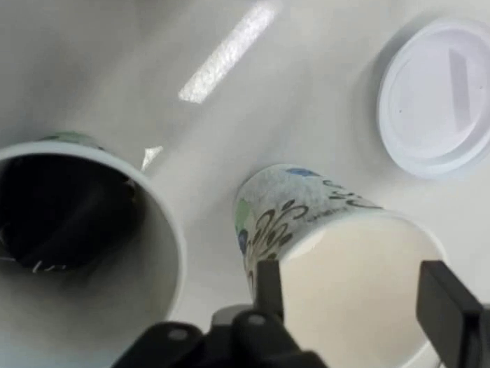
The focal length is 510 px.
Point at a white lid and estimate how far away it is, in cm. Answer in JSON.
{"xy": [445, 99], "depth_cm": 31.4}
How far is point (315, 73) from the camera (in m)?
0.288
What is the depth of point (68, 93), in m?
0.257
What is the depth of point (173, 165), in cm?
28.5
